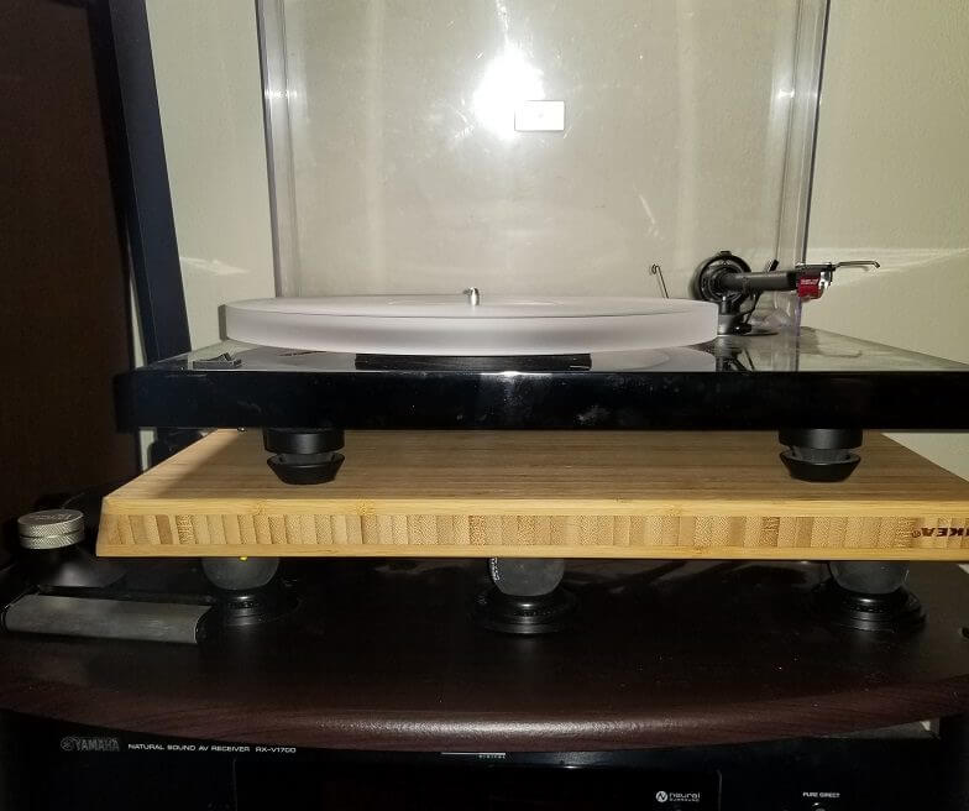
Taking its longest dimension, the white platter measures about 28.2 cm.
